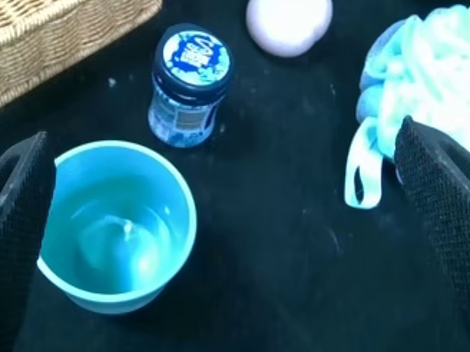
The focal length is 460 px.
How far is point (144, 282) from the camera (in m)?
0.29
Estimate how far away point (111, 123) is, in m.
0.34
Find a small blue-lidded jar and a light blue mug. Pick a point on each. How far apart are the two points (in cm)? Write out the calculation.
Small blue-lidded jar: at (189, 83), depth: about 27.2 cm
Light blue mug: at (116, 223), depth: about 30.1 cm
Offset across the image: about 9.9 cm
Depth offset = 30.1 - 27.2 = 2.9 cm
Total distance = sqrt(offset across the image^2 + depth offset^2) = sqrt(9.9^2 + 2.9^2) = 10.3 cm
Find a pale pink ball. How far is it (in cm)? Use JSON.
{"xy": [290, 12], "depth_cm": 35.5}
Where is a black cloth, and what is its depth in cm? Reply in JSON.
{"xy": [283, 316], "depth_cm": 29.7}
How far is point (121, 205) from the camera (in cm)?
29.2
